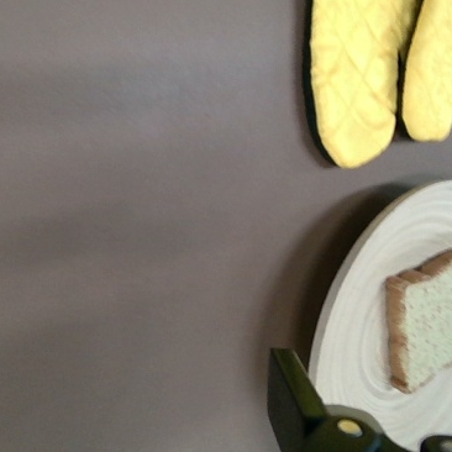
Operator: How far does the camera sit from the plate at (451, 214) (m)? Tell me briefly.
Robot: Somewhere near 0.440 m.
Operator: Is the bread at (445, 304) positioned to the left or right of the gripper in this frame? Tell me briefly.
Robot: The bread at (445, 304)? right.
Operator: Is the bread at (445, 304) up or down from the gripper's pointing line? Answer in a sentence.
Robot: The gripper should go down.
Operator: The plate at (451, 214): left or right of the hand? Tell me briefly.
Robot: The plate at (451, 214)? right.
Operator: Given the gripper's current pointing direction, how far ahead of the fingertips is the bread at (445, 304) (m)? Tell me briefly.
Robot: 0.272 m or so.
